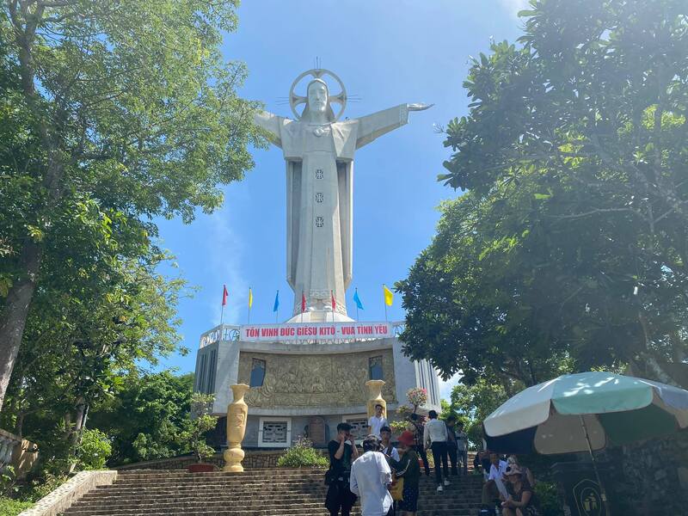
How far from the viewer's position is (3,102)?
7.67 m

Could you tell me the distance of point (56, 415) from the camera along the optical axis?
14.4m

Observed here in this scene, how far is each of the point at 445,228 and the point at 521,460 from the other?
661 centimetres

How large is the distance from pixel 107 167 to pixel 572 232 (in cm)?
793

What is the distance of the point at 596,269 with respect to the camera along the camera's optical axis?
841cm

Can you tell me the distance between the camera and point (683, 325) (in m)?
11.5

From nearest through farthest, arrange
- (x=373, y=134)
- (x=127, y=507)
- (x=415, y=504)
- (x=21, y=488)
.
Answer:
(x=415, y=504), (x=127, y=507), (x=21, y=488), (x=373, y=134)

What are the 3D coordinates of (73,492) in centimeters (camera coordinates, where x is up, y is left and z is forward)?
(-437, 504, 963)

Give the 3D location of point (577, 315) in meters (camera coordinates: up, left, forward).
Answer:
(-1.01, -4.11, 9.09)

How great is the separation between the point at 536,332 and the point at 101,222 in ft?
25.6

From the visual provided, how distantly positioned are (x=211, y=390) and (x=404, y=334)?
9.38 metres

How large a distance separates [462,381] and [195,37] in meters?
11.8

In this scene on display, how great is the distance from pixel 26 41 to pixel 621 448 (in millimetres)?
11956

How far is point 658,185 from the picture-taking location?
7629mm

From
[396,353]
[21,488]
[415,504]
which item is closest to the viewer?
[415,504]

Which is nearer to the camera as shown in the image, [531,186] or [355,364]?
[531,186]

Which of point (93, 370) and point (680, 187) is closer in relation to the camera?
point (680, 187)

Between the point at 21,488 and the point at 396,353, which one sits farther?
the point at 396,353

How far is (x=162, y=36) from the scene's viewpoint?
9125mm

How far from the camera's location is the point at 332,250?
96.0ft

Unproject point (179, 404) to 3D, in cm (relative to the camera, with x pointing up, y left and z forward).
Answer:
(-767, 862, 2705)

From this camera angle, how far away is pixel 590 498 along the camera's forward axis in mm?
6152

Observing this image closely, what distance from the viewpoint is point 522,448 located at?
7.15m
